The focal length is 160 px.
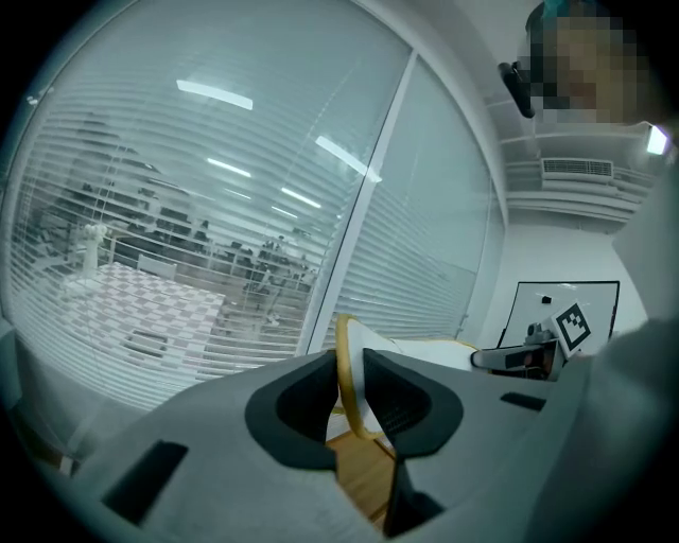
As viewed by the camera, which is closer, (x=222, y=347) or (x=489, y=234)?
(x=222, y=347)

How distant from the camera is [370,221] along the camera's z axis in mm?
430

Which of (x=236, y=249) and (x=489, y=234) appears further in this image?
(x=489, y=234)

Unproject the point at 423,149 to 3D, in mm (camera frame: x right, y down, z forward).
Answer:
(319, -491, 496)

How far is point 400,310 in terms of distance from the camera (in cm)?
57.3

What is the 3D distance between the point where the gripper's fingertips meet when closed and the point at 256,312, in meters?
0.289

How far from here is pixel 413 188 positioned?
0.496 meters

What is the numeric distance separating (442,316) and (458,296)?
20.4cm

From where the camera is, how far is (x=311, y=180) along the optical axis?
0.324 metres

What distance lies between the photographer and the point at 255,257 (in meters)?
0.298

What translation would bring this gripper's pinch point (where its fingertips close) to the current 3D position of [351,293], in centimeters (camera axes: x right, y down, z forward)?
(1.6, 0.3, 33.0)

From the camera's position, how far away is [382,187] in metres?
0.429

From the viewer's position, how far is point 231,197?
9.90 inches

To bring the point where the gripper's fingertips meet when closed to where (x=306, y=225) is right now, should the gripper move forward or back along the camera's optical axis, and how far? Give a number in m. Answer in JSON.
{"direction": "forward", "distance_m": 0.231}

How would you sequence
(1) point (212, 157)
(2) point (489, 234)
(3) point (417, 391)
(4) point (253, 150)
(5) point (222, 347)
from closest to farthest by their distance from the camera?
(3) point (417, 391) → (1) point (212, 157) → (4) point (253, 150) → (5) point (222, 347) → (2) point (489, 234)

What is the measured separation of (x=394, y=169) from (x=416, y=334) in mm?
683

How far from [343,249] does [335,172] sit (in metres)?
0.191

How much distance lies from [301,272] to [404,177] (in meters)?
0.451

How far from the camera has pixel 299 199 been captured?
322 mm

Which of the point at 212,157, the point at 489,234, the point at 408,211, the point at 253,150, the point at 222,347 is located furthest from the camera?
the point at 489,234

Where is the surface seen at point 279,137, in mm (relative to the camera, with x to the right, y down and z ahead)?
(-135, -289, 265)

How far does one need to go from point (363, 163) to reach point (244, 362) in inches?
23.14

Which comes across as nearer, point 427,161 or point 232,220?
point 232,220

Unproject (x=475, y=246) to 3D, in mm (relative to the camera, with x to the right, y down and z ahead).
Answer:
(910, -181, 902)

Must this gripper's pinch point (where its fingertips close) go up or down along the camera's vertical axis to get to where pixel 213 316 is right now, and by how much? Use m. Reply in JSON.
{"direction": "down", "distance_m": 0.037}

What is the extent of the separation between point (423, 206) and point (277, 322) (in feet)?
2.031

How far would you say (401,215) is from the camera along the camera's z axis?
0.489 metres
